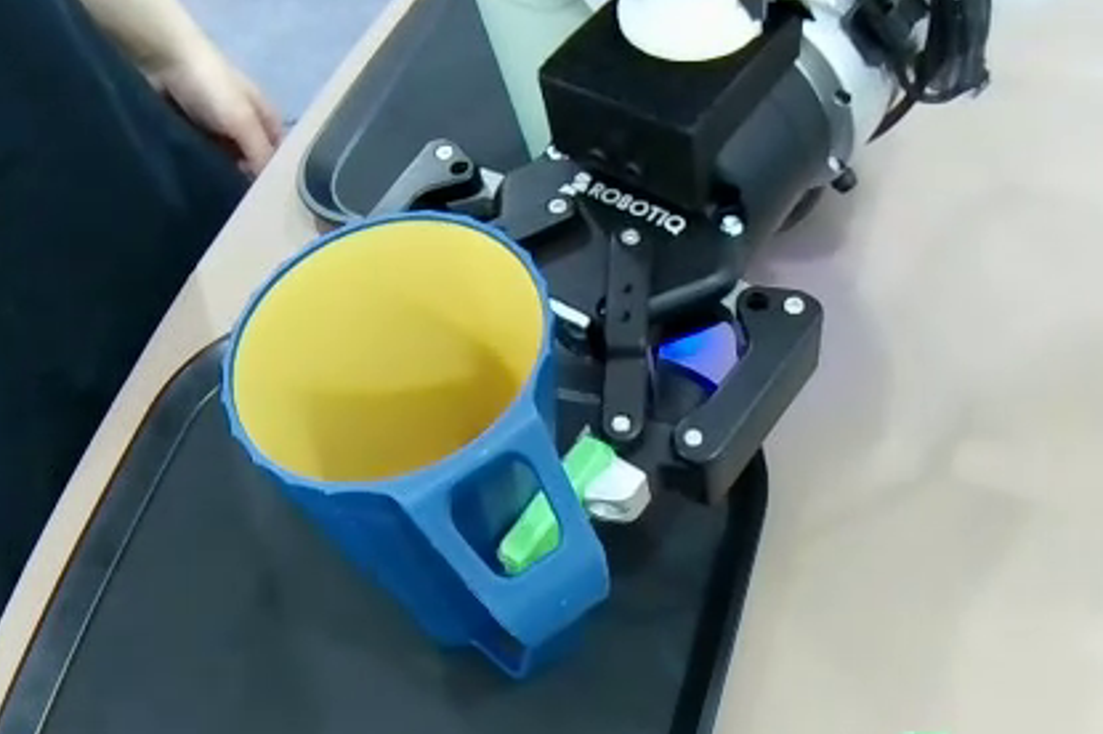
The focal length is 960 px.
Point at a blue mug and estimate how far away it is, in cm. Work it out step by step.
Location: (389, 386)
Opposite edges: (296, 258), (607, 585)
Span in pixels = sqrt((607 - 296)^2 + (585 - 258)^2) = 451 px
Real span: about 12.1 cm
Distance from the camera = focal length * real span / span in pixels = 960 * 12.1 / 451 = 25.8 cm
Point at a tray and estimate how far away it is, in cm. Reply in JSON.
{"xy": [205, 644], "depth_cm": 33.8}
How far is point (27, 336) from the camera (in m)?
0.400
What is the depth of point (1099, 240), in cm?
38.4
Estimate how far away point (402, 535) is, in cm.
20.7
